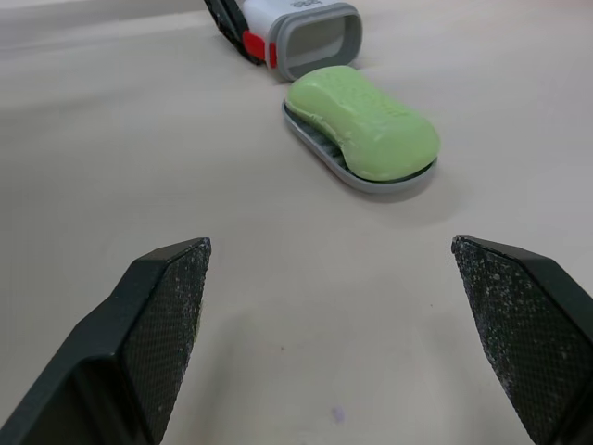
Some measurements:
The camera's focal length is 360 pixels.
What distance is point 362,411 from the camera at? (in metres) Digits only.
0.106
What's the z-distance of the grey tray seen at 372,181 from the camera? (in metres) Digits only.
0.169
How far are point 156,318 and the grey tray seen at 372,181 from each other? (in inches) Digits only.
4.9
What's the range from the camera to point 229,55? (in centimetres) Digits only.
29.4
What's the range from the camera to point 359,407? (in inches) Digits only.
4.2
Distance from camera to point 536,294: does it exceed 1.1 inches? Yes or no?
Yes.
